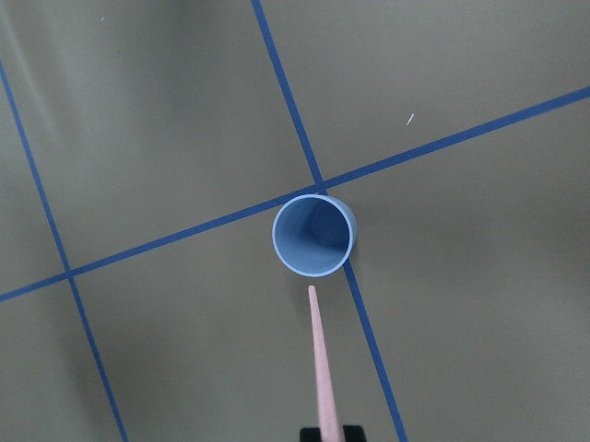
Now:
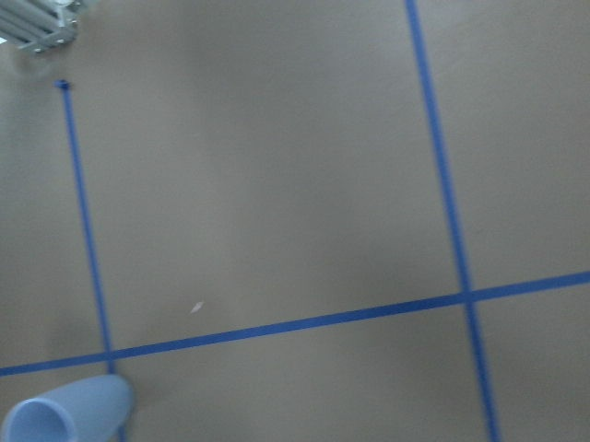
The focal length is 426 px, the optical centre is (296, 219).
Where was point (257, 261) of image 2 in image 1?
[472, 61]
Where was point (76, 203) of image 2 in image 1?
[263, 45]
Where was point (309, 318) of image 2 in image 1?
[535, 106]
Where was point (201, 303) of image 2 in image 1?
[413, 116]
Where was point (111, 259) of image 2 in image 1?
[309, 93]
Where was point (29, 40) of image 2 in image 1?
out of view
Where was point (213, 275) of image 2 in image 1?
[423, 86]
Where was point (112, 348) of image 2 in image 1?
[320, 180]
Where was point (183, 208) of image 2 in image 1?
[383, 25]
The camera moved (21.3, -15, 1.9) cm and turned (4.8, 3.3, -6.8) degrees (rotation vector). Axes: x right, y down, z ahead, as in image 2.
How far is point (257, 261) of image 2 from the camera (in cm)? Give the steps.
Match in image 1: (472, 61)
Lens distortion: small
Without the rotation = (472, 61) rotated by (-4.8, -3.3, 6.8) degrees = (454, 123)
Parallax in x = 454 - 257 = 197 px
Pixels from centre = 454 - 296 = 158 px
Depth = (focal length * move right - pixels from centre * move ahead) / parallax = (426 * 21.3 - 158 * 1.9) / 197 = (9073.8 - 300.2) / 197 = 8773.6 / 197 = 44.5 cm
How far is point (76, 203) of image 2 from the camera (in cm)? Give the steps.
Match in image 1: (263, 45)
Lens distortion: small
Without the rotation = (263, 45) rotated by (-4.8, -3.3, 6.8) degrees = (258, 81)
Parallax in x = 258 - 76 = 182 px
Pixels from centre = 258 - 296 = -38 px
Depth = (focal length * move right - pixels from centre * move ahead) / parallax = (426 * 21.3 - (-38) * 1.9) / 182 = (9073.8 - (-72.2)) / 182 = 9146 / 182 = 50.3 cm
